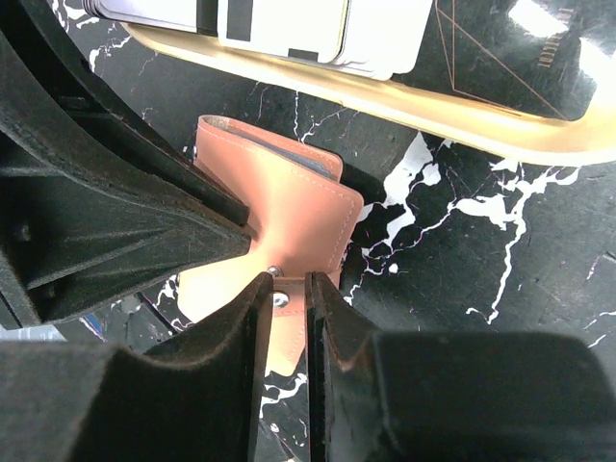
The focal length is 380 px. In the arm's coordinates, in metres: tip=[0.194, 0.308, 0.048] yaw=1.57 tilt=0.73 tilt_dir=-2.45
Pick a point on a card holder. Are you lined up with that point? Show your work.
Card holder: pixel (302, 218)
Spot straight below the gripper: (304, 265)
Gap right in the picture ≈ -0.001 m
Gap up in the picture ≈ 0.021 m
Picture right, in the arm's axes = (cos(yaw), sin(yaw)) = (cos(1.57), sin(1.57)) = (0.001, 1.000)
Picture up, in the arm's axes = (-sin(yaw), cos(yaw)) = (-1.000, 0.001)
Move = gap right × picture right + gap up × picture up = -0.001 × (0.001, 1.000) + 0.021 × (-1.000, 0.001) = (-0.021, -0.001) m
Goal = tip + move = (0.194, 0.308) + (-0.021, -0.001) = (0.173, 0.307) m
Length of the move = √((-0.021)² + (-0.001)²) = 0.021 m
Lined up (within 0.02 m)? 0.021 ≥ 0.02, so no
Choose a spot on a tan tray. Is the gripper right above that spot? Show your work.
Tan tray: pixel (516, 135)
Spot straight below the gripper: (304, 265)
Gap right in the picture ≈ 0.070 m
Gap up in the picture ≈ 0.058 m
Picture right, in the arm's axes = (cos(yaw), sin(yaw)) = (cos(1.57), sin(1.57)) = (0.001, 1.000)
Picture up, in the arm's axes = (-sin(yaw), cos(yaw)) = (-1.000, 0.001)
Move = gap right × picture right + gap up × picture up = 0.070 × (0.001, 1.000) + 0.058 × (-1.000, 0.001) = (-0.058, 0.070) m
Goal = tip + move = (0.194, 0.308) + (-0.058, 0.070) = (0.136, 0.378) m
Length of the move = √((-0.058)² + 0.070²) = 0.091 m
Lined up (within 0.02 m)? 0.091 ≥ 0.02, so no
